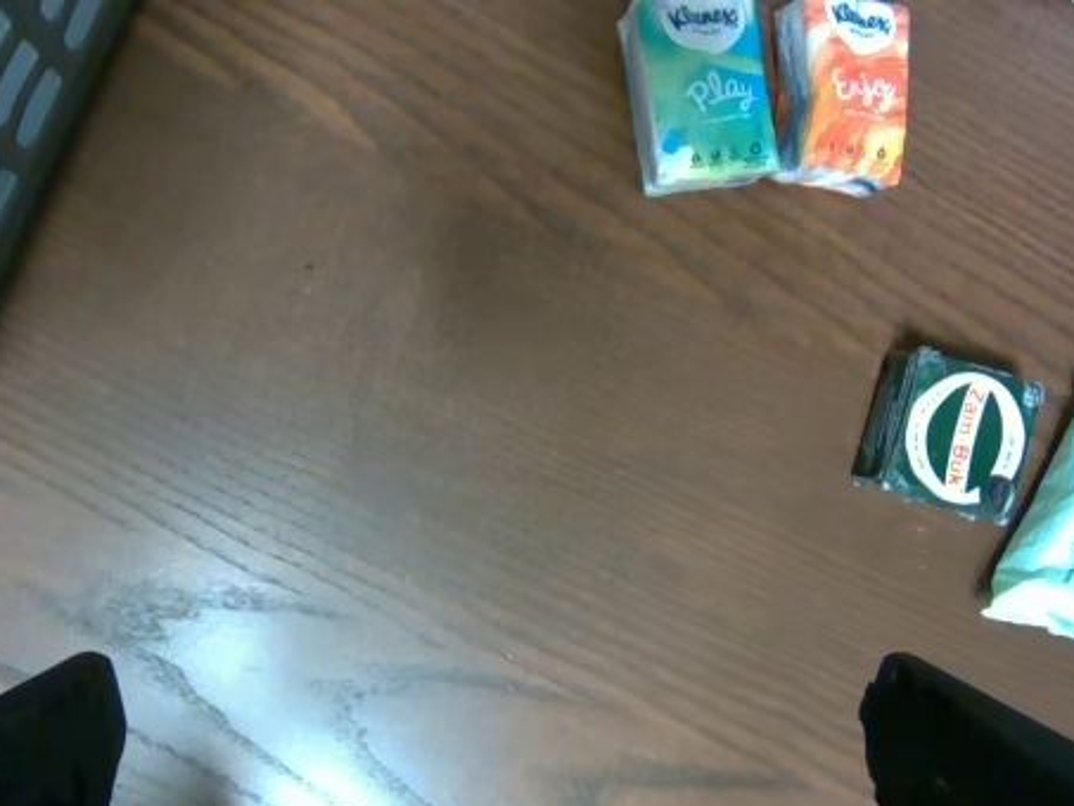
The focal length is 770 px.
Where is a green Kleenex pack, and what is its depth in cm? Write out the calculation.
Position in the image: (695, 46)
Endpoints: (632, 100), (765, 82)
Apparent size = √((765 - 632)² + (100 - 82)²) = 134 px
Actual size ≈ 5.3 cm
Depth = focal length × actual size / apparent size = 770 × 5.3 / 134 = 30.5 cm
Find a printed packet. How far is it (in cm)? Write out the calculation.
Position in the image: (842, 36)
Endpoints: (783, 98), (906, 98)
Apparent size = 906 - 783 = 123 px
Actual size ≈ 5.1 cm
Depth = focal length × actual size / apparent size = 770 × 5.1 / 123 = 31.9 cm
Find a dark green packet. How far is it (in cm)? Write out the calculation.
Position in the image: (951, 406)
Endpoints: (873, 410), (1025, 455)
Apparent size = √((1025 - 873)² + (455 - 410)²) = 159 px
Actual size ≈ 6.7 cm
Depth = focal length × actual size / apparent size = 770 × 6.7 / 159 = 32.4 cm
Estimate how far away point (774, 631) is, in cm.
34.3
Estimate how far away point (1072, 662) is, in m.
0.361
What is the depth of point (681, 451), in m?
0.335
